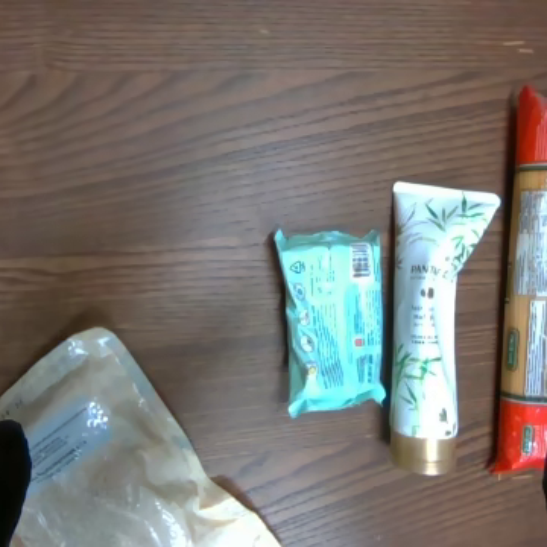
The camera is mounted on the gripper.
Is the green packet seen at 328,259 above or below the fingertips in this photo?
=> Above
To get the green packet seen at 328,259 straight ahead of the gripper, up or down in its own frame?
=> Down
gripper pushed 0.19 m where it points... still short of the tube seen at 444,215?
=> Yes
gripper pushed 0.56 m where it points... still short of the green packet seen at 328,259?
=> No
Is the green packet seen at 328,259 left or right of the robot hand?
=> Right
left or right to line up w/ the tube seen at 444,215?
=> Right
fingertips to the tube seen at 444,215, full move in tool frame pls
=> Right 0.120 m, down 0.046 m and forward 0.271 m
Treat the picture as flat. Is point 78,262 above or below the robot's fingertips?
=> Above
